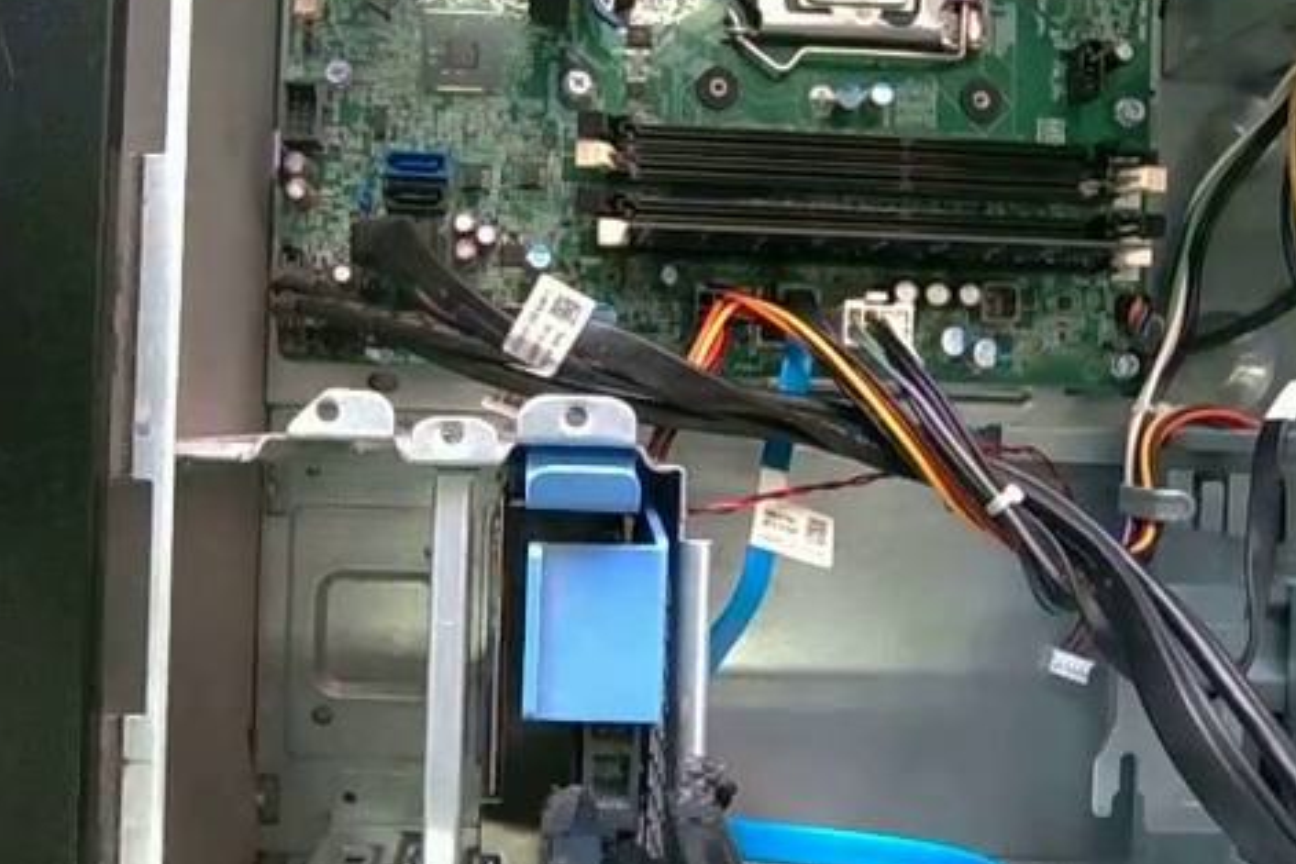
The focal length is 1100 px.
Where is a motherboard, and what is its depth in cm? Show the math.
Pixel: (683, 20)
Edge pixels: (282, 64), (1148, 64)
Apparent span = 1148 - 282 = 866 px
Real span ~ 24.4 cm
Depth = focal length * real span / apparent span = 1100 * 24.4 / 866 = 31.0 cm
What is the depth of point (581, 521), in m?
0.162
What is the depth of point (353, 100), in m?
0.297
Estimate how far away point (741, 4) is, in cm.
30.2
